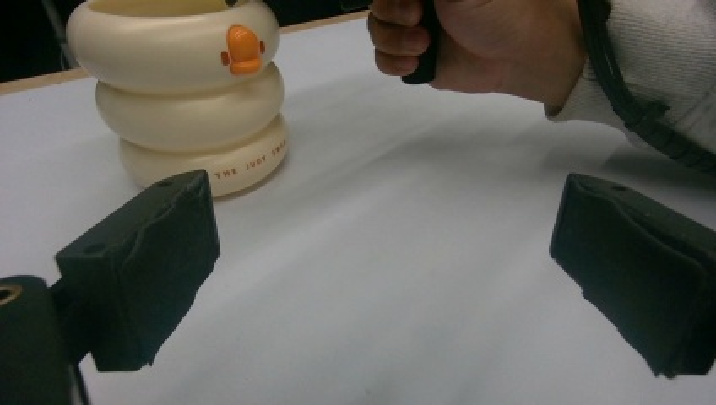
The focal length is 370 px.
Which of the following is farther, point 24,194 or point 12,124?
point 12,124

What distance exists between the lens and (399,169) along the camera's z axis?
252mm

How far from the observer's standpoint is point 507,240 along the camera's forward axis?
0.660 ft

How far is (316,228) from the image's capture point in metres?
0.203

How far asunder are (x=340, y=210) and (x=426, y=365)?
10.1cm

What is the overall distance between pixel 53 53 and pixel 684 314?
1.790 metres

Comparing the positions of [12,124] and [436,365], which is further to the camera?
[12,124]

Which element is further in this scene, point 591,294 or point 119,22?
point 119,22

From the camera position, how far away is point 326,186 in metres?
0.234

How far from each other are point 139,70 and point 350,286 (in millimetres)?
138

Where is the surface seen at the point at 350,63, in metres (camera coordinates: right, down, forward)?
(-0.009, -0.160, 0.419)

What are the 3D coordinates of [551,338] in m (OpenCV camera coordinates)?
(0.082, 0.058, 0.155)

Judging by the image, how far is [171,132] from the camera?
0.604ft

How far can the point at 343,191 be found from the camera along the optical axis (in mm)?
230

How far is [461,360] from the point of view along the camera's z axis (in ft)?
0.479

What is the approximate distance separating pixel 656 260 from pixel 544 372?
0.325 ft

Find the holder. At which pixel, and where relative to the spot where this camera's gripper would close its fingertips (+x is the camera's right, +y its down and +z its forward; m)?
(186, 102), offset (-0.094, -0.051, 0.067)

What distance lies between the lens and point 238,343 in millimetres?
149
